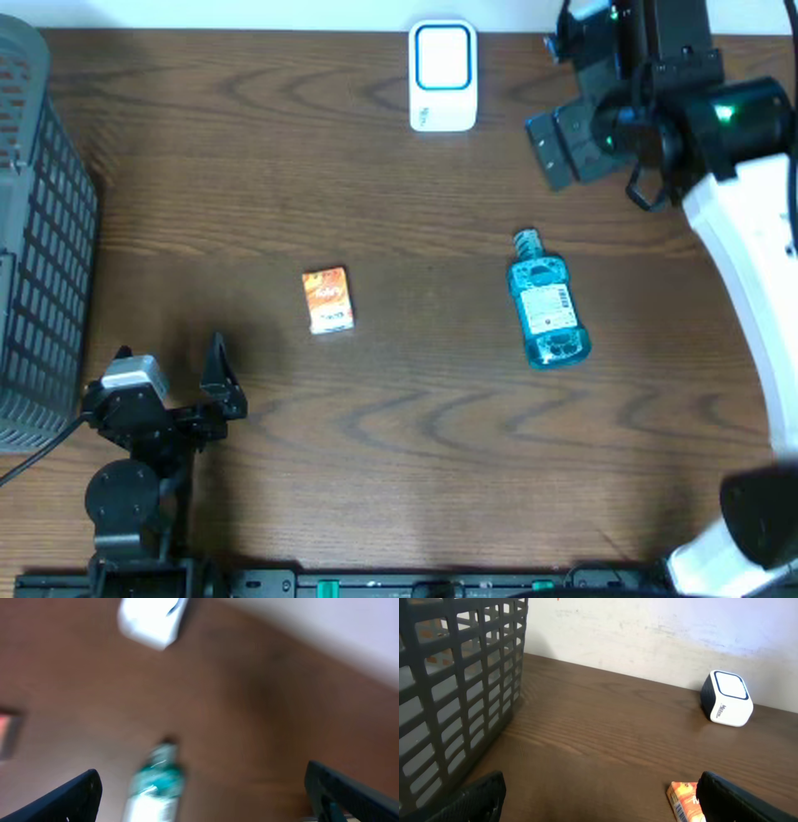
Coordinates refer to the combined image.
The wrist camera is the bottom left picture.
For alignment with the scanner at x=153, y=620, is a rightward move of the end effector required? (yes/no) no
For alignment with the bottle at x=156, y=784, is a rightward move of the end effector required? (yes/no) no
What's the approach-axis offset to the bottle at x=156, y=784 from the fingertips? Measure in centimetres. about 16 centimetres
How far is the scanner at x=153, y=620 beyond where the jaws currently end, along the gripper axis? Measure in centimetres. about 27 centimetres
